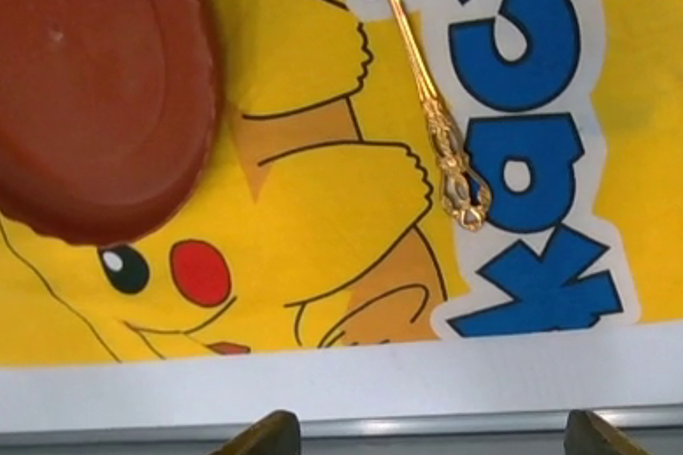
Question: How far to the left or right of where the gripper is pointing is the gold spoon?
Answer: 13 millimeters right

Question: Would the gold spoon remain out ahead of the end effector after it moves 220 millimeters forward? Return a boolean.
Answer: False

